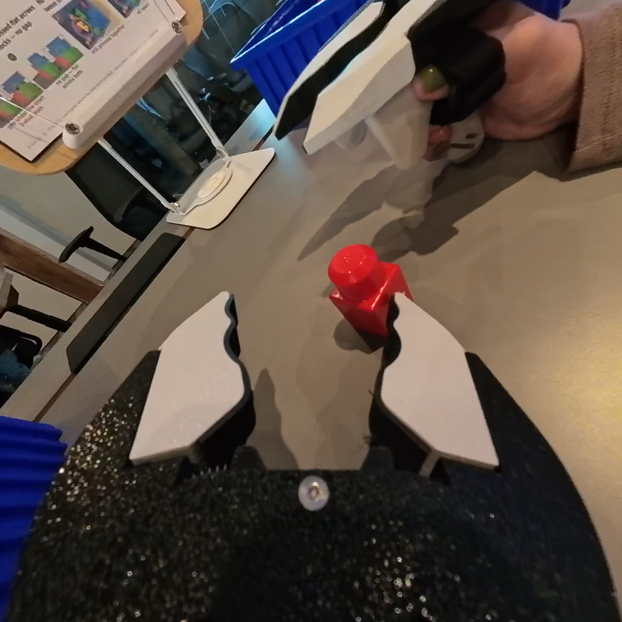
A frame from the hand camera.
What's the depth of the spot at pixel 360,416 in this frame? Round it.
15 cm
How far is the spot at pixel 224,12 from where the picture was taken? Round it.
261 cm
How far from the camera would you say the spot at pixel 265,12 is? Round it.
276 cm
